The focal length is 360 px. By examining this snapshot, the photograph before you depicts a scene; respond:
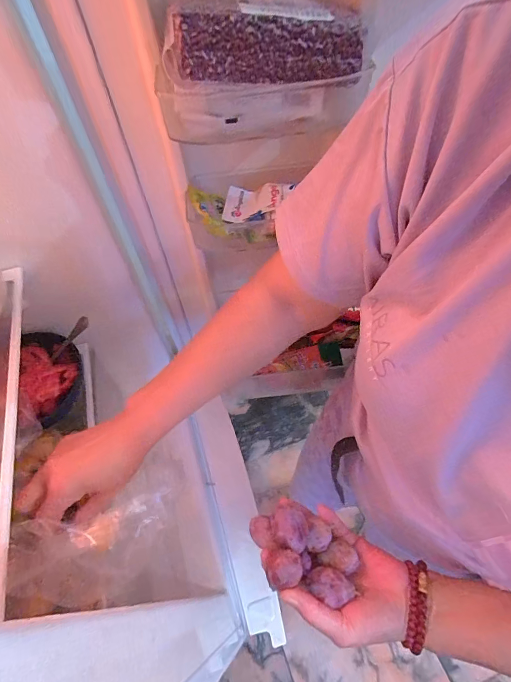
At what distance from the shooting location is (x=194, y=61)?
0.867ft

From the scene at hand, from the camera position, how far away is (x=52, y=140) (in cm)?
38.3

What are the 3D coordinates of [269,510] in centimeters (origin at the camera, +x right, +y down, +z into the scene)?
(4.7, 57.8, 120.9)

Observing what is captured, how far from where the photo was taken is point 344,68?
0.282 metres

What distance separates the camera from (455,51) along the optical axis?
180 mm

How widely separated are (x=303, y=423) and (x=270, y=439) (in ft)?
0.482

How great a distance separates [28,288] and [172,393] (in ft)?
0.926

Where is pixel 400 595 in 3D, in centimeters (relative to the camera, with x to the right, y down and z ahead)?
(13.0, 22.8, 31.9)

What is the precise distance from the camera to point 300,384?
664mm

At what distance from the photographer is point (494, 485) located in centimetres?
22.2

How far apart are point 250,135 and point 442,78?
169mm

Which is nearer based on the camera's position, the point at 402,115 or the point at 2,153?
the point at 402,115

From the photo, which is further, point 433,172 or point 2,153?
point 2,153

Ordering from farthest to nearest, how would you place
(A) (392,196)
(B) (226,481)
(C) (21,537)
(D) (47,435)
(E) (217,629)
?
(B) (226,481)
(E) (217,629)
(D) (47,435)
(C) (21,537)
(A) (392,196)

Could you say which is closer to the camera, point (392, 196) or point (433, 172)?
point (433, 172)

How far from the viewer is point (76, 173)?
1.364ft

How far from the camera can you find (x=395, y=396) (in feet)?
0.865

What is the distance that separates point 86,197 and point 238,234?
7.86 inches

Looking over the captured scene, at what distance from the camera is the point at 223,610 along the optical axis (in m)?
0.514

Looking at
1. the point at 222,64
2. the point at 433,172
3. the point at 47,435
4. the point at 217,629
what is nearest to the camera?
the point at 433,172

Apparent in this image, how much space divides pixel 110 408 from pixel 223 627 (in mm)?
395

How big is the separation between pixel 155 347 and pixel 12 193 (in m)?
0.325

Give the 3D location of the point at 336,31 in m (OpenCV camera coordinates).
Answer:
(0.059, -0.226, 0.268)
